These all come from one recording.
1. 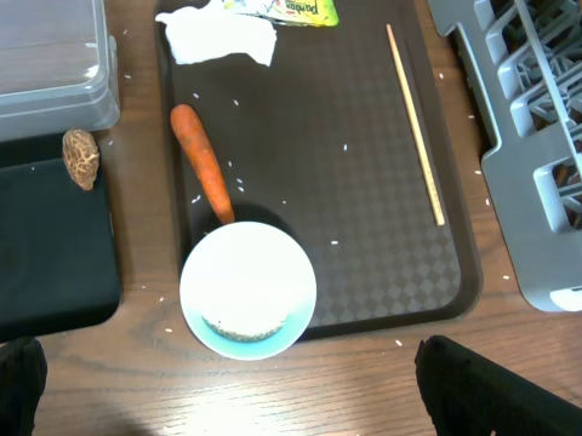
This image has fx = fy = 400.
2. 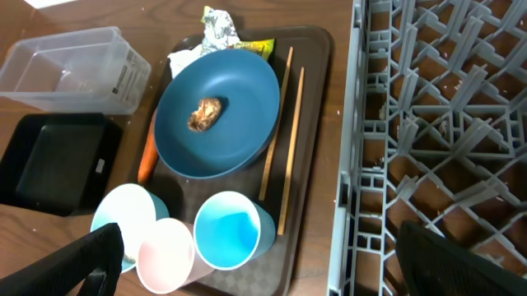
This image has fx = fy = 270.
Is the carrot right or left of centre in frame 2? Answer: left
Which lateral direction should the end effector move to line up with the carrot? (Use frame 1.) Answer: left
